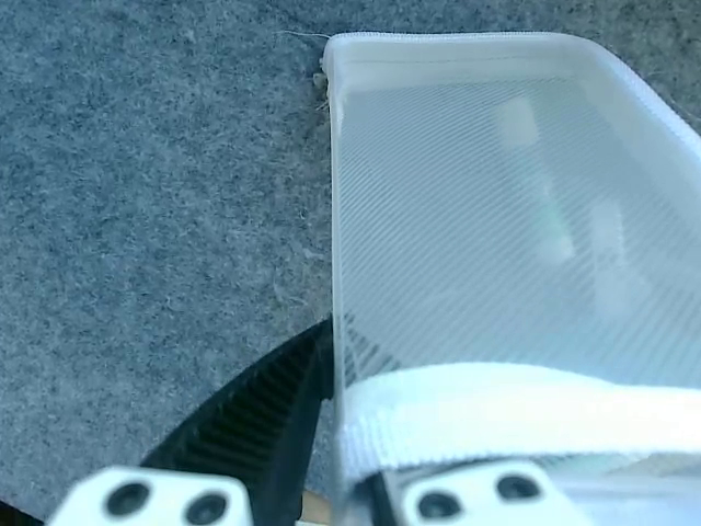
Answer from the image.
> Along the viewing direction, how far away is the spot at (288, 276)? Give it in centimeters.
29.0
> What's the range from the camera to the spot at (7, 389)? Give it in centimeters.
29.7
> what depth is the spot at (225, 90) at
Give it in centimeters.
27.7
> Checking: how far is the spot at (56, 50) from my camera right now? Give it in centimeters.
27.5
